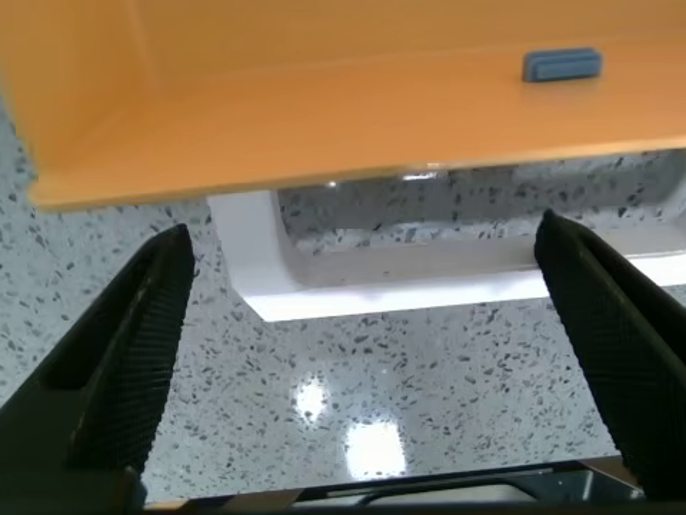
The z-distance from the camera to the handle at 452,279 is 133 millimetres.
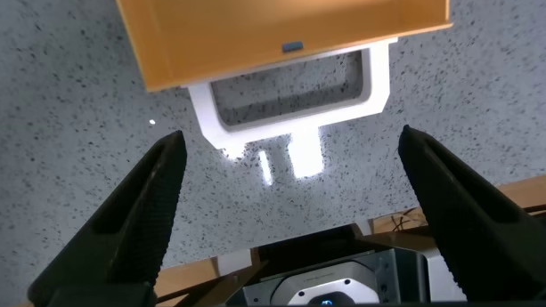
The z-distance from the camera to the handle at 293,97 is 246 millimetres.
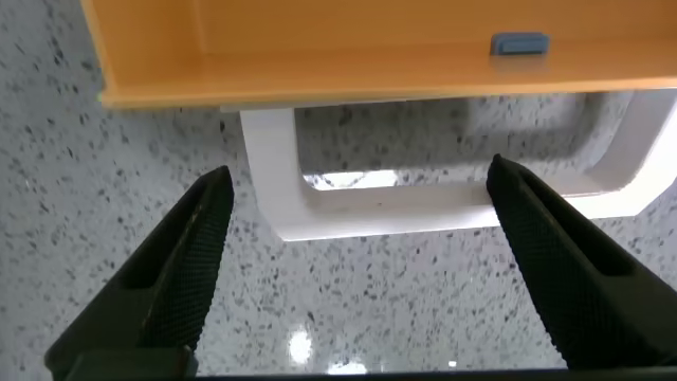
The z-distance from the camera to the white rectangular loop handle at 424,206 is 119 millimetres.
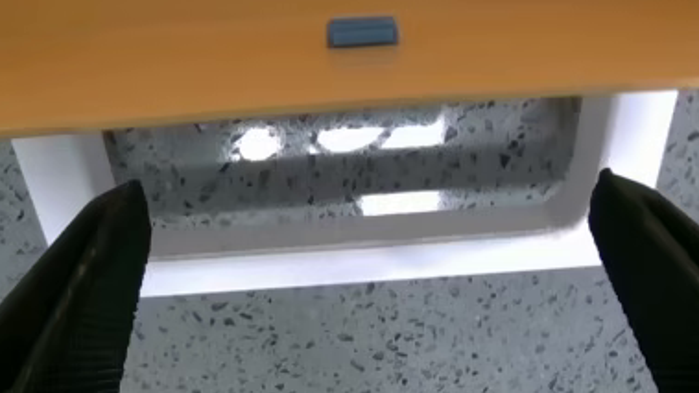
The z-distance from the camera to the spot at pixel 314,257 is 150 millimetres.
